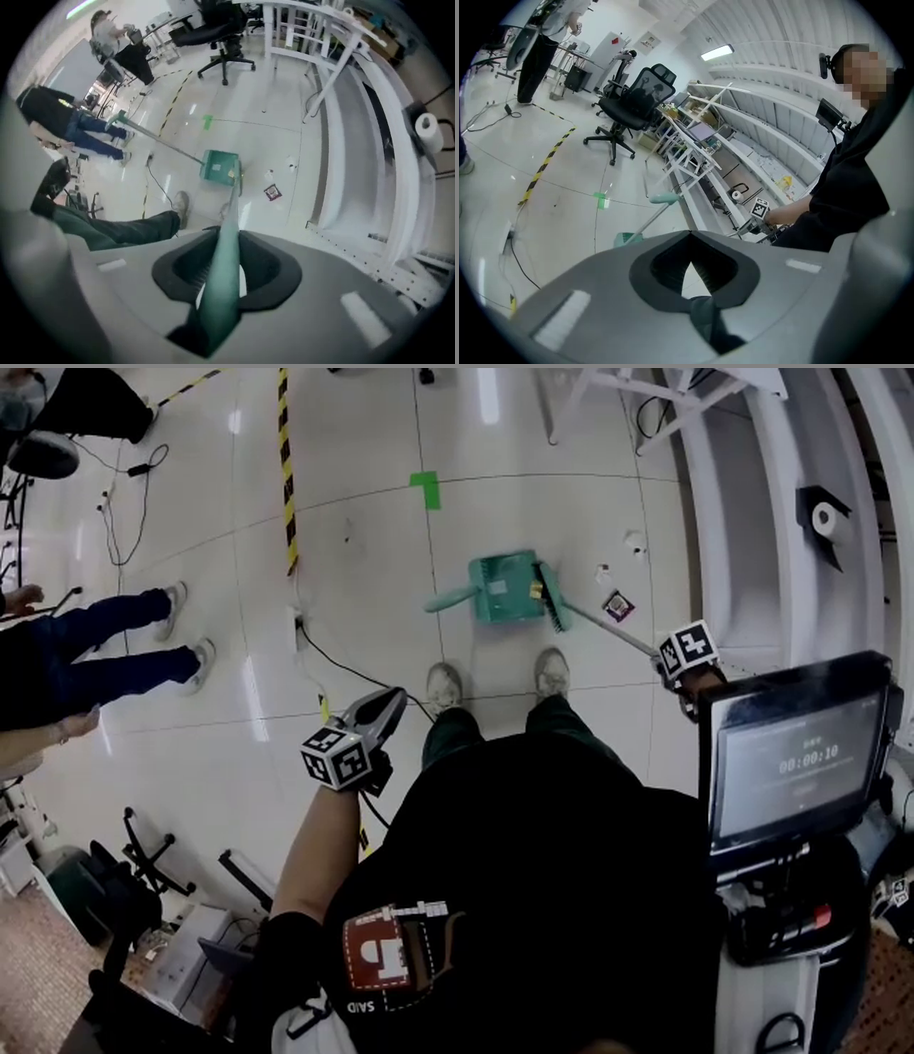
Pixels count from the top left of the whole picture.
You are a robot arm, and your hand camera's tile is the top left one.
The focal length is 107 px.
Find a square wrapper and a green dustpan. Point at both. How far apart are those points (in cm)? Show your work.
Square wrapper: pixel (272, 191), depth ≈ 70.3 cm
Green dustpan: pixel (219, 167), depth ≈ 81.4 cm
Difference in the image plane ≈ 40.7 cm
Depth difference = 81.4 - 70.3 = 11.1 cm
Straight-line distance = √(difference in the image plane² + depth difference²) = √(40.7² + 11.1²) = 42.2 cm
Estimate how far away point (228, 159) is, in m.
0.805
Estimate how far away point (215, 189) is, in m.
0.806
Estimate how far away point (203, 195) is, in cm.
82.0
